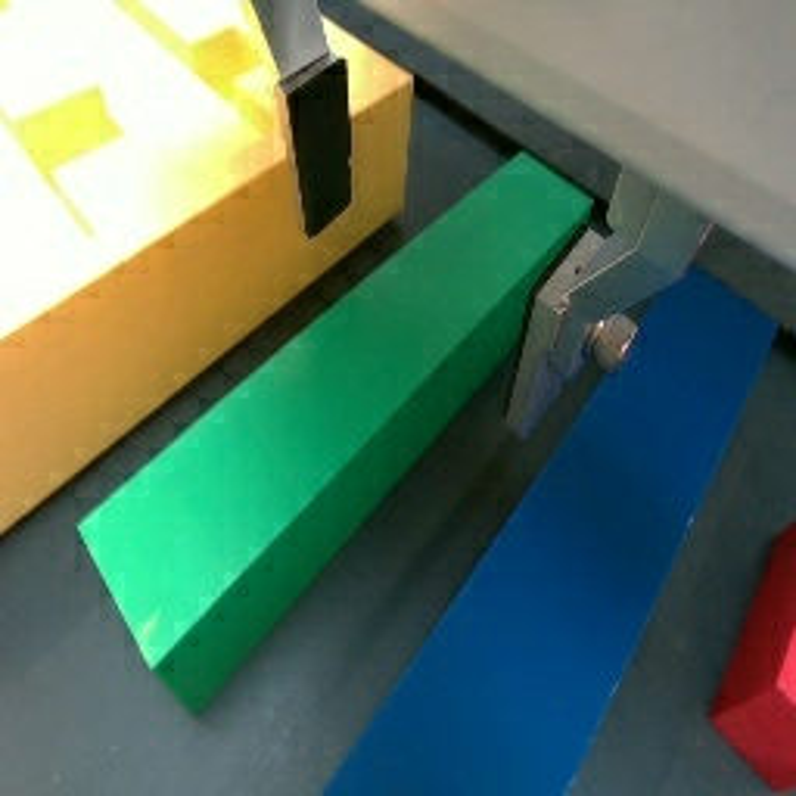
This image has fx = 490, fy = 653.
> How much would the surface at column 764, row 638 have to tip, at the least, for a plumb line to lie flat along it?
1°
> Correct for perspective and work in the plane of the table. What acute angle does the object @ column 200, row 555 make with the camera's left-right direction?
46°
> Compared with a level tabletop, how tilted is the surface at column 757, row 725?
89°
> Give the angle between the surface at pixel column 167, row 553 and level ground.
0°
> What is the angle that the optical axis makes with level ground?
52°
